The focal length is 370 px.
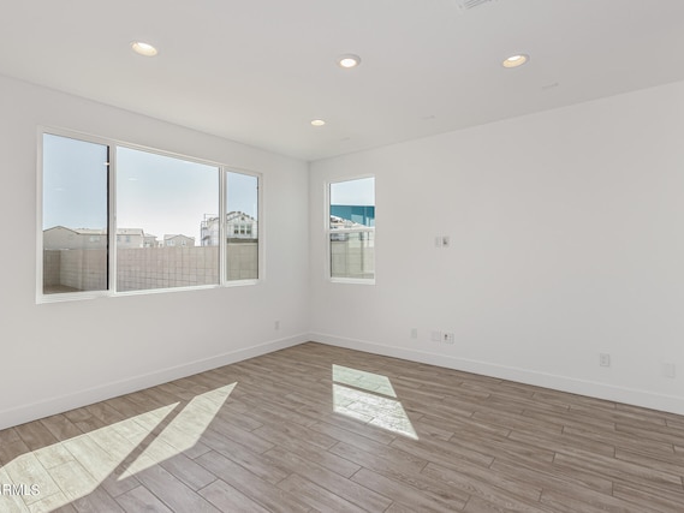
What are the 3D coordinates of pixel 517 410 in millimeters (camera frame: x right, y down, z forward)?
(1488, 1305, 3111)

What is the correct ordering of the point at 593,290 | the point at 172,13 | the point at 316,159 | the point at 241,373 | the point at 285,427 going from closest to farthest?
the point at 172,13
the point at 285,427
the point at 593,290
the point at 241,373
the point at 316,159

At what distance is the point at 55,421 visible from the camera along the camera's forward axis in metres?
2.92

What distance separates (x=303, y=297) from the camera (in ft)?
18.3

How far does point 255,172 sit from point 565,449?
14.3 ft

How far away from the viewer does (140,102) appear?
3336 mm

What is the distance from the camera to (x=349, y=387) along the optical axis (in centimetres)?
367

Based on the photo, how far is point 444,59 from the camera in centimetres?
264

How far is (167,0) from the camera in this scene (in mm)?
2007

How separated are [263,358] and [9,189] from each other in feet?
10.1

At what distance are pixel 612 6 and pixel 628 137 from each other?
155cm

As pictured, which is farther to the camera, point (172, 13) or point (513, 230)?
point (513, 230)

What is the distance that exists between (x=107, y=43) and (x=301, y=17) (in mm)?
1326

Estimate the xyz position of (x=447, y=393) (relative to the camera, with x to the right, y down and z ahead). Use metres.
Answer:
(1.01, 1.30, 3.49)

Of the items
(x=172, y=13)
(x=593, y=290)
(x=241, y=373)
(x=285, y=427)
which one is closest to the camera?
(x=172, y=13)

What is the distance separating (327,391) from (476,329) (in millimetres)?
1778

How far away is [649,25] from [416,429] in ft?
10.1

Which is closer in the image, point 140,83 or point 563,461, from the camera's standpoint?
point 563,461

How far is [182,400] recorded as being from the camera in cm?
334

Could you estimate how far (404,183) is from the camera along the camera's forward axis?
4.63m

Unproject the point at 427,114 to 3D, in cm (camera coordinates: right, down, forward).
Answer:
(86, -143, 369)

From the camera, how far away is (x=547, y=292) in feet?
11.9

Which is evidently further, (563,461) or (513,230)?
(513,230)
